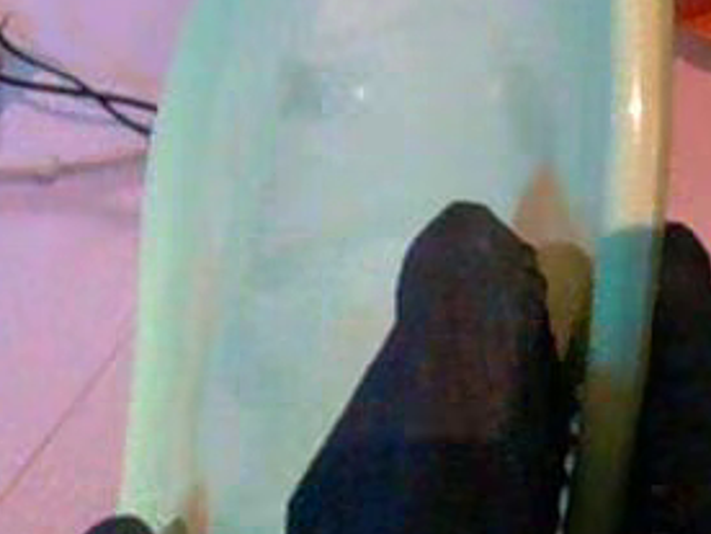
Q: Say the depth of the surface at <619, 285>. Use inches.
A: 2.8 in
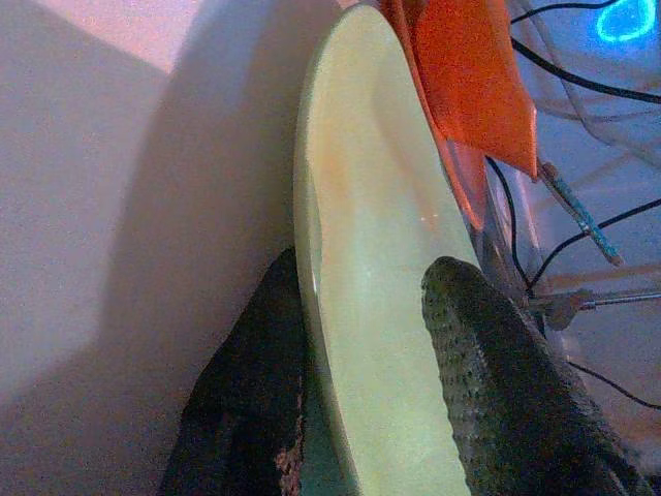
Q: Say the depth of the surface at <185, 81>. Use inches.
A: 3.6 in
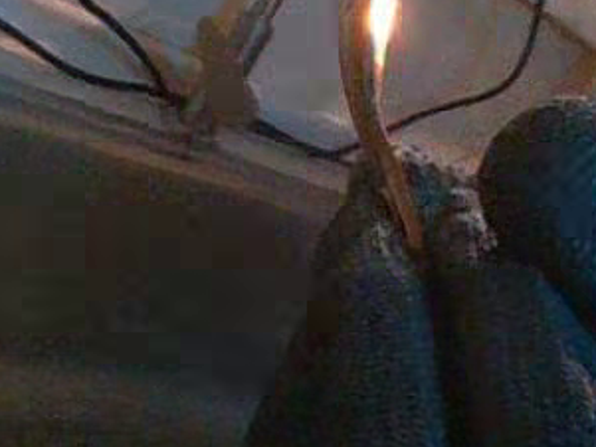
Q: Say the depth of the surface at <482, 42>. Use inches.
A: 22.3 in
